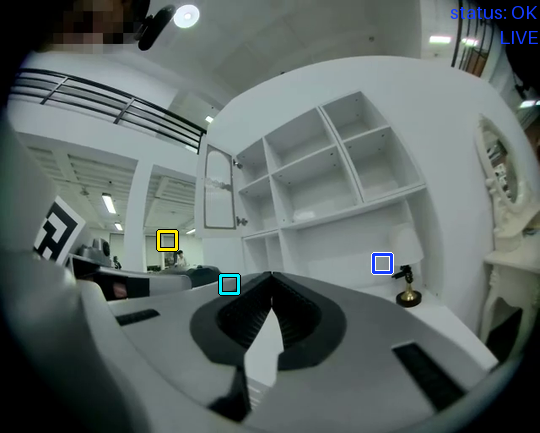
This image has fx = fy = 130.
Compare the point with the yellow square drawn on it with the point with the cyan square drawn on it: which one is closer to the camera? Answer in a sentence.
It's the point with the cyan square drawn on it.

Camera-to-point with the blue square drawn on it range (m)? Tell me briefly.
Somewhere near 0.556 meters.

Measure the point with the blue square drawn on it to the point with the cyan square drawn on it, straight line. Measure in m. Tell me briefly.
They're about 0.848 meters apart.

